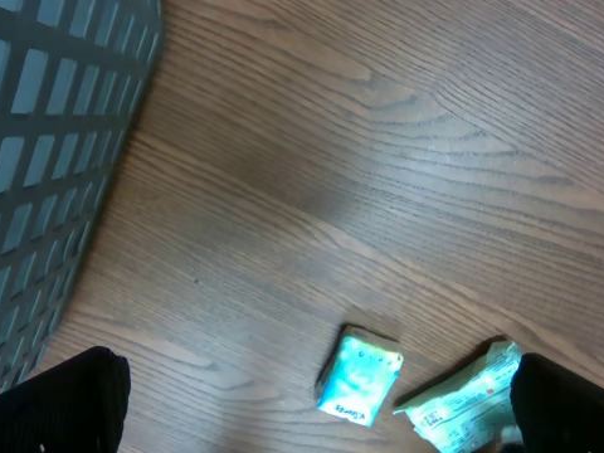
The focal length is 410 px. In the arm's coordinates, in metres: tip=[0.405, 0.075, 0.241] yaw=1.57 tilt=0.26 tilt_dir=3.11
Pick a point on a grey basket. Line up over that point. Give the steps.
Grey basket: pixel (33, 67)
Where the gripper would land: (314, 209)
Error right in the picture ≈ -0.110 m
Error up in the picture ≈ 0.082 m
Picture right, in the arm's axes = (cos(yaw), sin(yaw)) = (cos(1.57), sin(1.57)) = (0.001, 1.000)
Picture up, in the arm's axes = (-sin(yaw), cos(yaw)) = (-1.000, 0.001)
Move = error right × picture right + error up × picture up = -0.110 × (0.001, 1.000) + 0.082 × (-1.000, 0.001) = (-0.082, -0.110) m
Goal = tip + move = (0.405, 0.075) + (-0.082, -0.110) = (0.323, -0.035) m
Length of the move = √((-0.082)² + (-0.110)²) = 0.137 m
Lined up before moving (within 0.02 m)? 0.137 ≥ 0.02, so no
